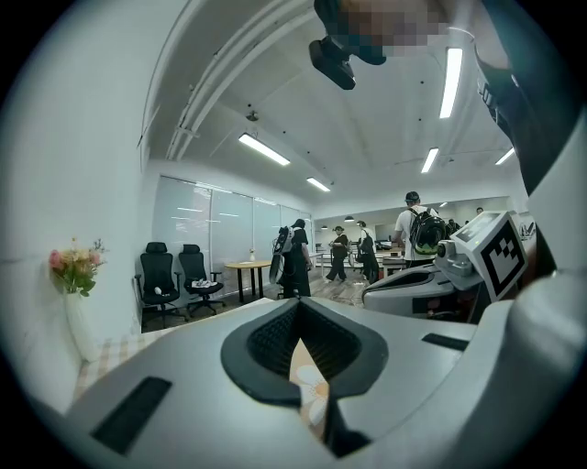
(1) Point (347, 192) farther than point (238, 175) by? In meters, please. Digits only.
Solution: 2.03
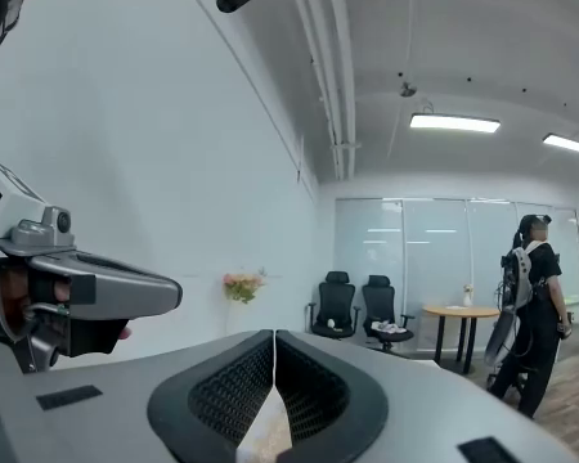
(2) Point (327, 142) farther than point (387, 107) by? In meters, please. Digits only.
Solution: 0.71
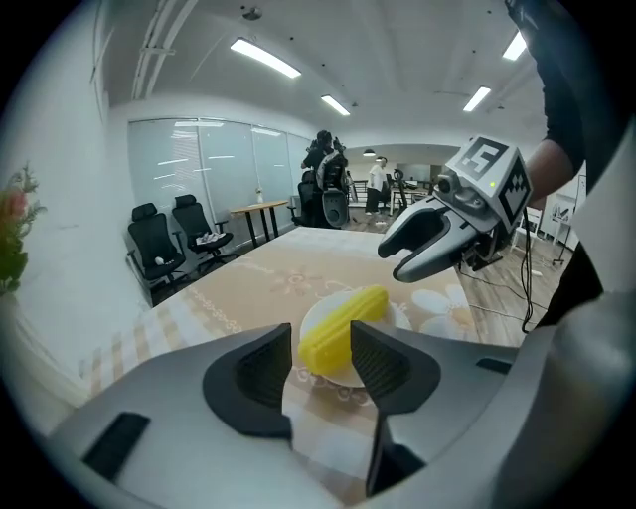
(3) Point (256, 118) farther than point (401, 280) by? In meters, please. Digits only.
Solution: 1.98
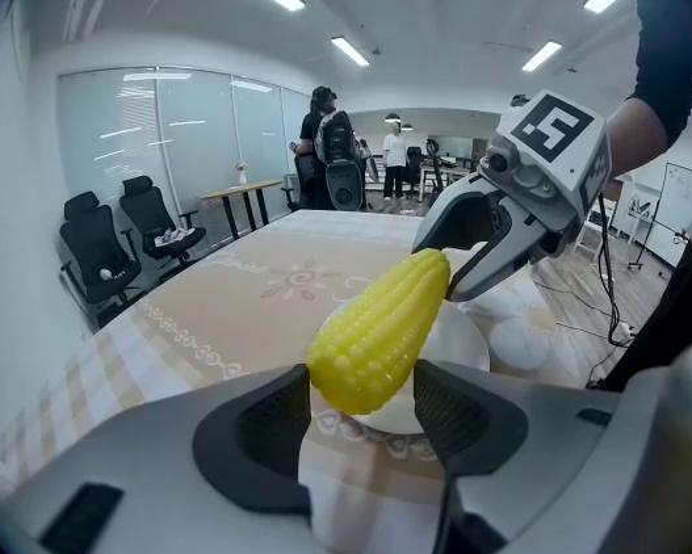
(4) Point (390, 138) farther than point (465, 328) by? In meters, please. Digits only.
Solution: 3.12
